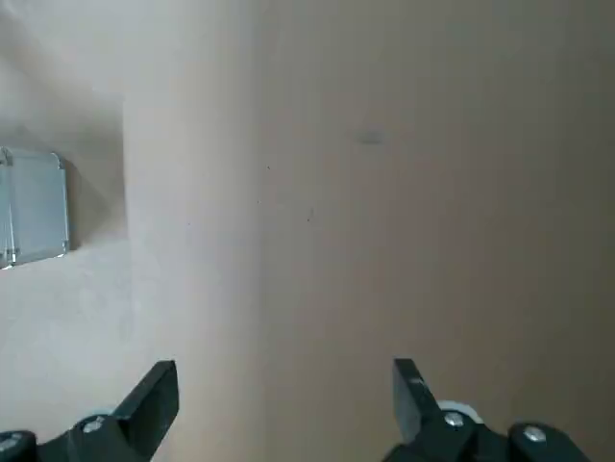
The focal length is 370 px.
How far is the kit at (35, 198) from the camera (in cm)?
52.5
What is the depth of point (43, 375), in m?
0.631
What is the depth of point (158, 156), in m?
0.588
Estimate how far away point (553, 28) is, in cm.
55.1
